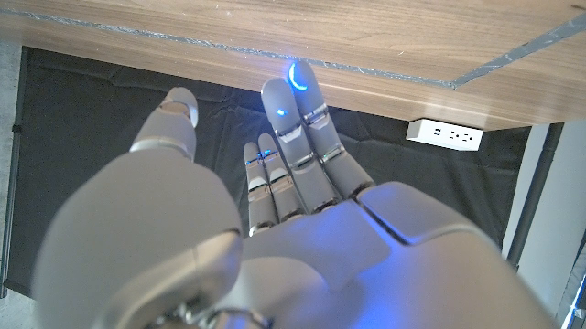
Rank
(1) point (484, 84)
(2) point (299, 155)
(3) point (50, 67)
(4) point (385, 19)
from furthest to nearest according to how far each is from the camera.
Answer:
(3) point (50, 67), (1) point (484, 84), (4) point (385, 19), (2) point (299, 155)

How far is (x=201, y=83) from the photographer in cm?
61.8

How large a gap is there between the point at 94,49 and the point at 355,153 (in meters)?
0.731

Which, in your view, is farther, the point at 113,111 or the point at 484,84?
the point at 113,111

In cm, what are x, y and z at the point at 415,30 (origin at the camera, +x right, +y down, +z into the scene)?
(12.5, -12.6, 20.2)

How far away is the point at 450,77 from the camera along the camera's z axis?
0.902 feet

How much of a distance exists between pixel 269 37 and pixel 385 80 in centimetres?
19.4

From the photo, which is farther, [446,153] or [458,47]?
[446,153]

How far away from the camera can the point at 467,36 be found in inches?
7.57

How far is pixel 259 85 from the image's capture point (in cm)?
52.4

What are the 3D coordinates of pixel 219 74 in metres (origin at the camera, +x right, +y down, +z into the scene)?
(-0.170, -0.215, 0.503)

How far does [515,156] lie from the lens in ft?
1.587

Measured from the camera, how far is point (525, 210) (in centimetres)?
45.7

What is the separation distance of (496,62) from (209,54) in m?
0.422

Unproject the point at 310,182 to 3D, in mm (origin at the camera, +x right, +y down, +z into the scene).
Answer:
(12, 6, 111)

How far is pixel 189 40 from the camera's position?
34.4 cm

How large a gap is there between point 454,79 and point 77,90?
1009 millimetres

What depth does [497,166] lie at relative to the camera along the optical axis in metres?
0.502

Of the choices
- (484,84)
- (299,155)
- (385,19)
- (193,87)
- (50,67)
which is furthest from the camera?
(50,67)

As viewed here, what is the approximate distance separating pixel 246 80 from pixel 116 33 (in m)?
0.254

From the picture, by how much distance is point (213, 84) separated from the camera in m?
0.614

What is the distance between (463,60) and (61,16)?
24.99 inches

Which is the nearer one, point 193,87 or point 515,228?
point 515,228
